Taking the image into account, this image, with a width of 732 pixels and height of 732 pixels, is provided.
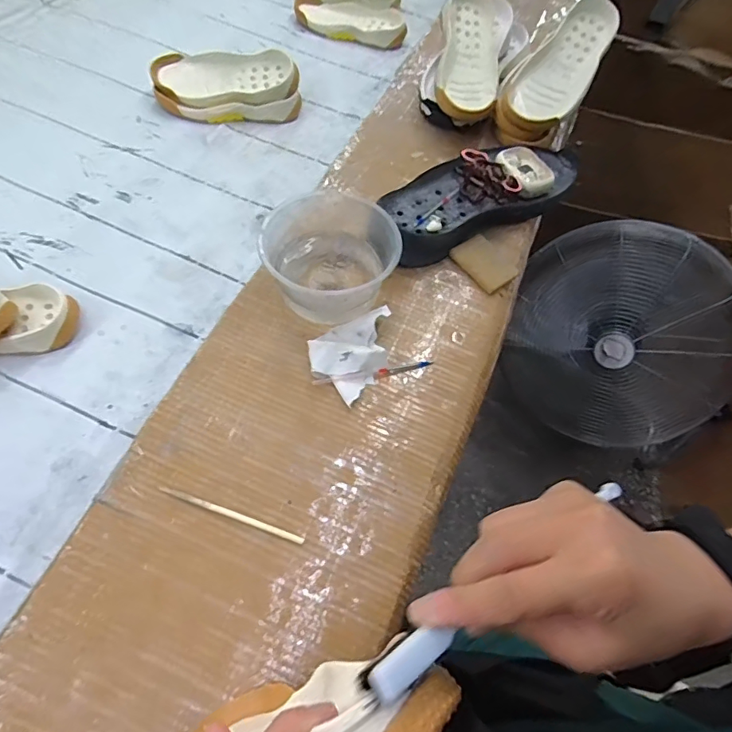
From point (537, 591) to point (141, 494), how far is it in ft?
1.092

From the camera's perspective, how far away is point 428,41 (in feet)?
2.662

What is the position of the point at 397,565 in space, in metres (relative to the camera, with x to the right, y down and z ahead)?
(0.026, 0.163, 0.400)

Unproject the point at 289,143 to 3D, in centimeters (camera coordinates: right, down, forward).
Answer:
(-11.3, -33.0, 72.1)

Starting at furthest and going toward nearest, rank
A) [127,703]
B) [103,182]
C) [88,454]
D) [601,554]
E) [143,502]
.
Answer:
1. [103,182]
2. [88,454]
3. [143,502]
4. [127,703]
5. [601,554]

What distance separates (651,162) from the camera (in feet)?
3.975

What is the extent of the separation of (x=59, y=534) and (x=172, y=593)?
12.7 centimetres

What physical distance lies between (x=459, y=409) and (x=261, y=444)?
19.2 cm

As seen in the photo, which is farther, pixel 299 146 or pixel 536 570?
pixel 299 146

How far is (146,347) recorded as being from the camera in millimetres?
521

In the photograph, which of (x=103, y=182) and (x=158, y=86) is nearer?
(x=103, y=182)

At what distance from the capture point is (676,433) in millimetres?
1086

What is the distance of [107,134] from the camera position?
696mm

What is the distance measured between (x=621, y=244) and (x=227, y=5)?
0.914m

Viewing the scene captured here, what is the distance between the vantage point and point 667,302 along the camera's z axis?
3.362 ft

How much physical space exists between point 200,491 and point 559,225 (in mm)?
1257

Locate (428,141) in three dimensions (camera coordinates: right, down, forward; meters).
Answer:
(0.088, -0.315, 0.681)

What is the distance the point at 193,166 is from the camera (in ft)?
2.234

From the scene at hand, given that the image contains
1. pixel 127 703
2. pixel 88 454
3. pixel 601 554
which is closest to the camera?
pixel 601 554

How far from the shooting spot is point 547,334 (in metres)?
1.263

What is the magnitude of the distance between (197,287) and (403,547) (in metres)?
0.367

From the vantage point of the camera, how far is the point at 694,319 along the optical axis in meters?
1.020
